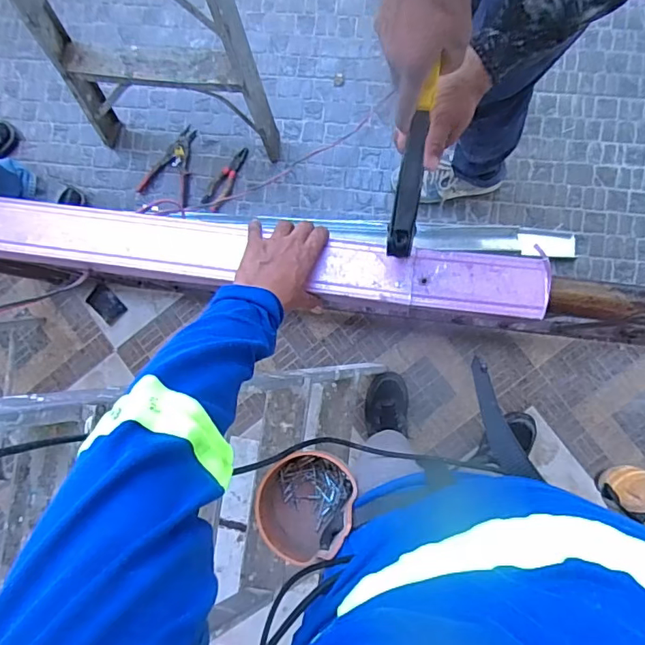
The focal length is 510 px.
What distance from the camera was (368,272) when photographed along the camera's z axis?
629mm

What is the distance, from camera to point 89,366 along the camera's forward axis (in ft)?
4.992

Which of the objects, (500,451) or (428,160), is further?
(500,451)

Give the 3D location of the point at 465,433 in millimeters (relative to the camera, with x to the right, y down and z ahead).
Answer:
(389, 303, 1389)

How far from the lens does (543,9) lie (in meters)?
0.485

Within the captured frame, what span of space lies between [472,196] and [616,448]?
769 millimetres

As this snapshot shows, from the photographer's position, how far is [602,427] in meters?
1.358

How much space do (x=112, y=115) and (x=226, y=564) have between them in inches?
52.62

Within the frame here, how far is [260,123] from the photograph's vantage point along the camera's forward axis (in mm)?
1295

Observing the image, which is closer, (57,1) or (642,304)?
(642,304)

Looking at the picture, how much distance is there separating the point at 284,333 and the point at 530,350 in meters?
0.674

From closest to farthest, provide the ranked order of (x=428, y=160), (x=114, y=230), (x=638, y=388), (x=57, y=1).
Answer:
(x=428, y=160) < (x=114, y=230) < (x=638, y=388) < (x=57, y=1)

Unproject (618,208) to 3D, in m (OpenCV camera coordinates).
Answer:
(0.789, -0.303, 1.362)

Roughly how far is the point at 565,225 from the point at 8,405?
4.418 feet

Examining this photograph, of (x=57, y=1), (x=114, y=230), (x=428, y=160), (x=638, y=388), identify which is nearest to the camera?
(x=428, y=160)

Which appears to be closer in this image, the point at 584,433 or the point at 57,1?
the point at 584,433

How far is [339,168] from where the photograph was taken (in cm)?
143.2

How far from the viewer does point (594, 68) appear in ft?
4.496

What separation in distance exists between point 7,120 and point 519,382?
67.02 inches

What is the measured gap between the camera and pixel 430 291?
0.617 m

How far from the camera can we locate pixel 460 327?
54.97 inches

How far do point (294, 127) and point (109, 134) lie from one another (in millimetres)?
546

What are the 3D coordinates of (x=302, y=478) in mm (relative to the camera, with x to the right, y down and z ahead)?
(-24, 187, 609)
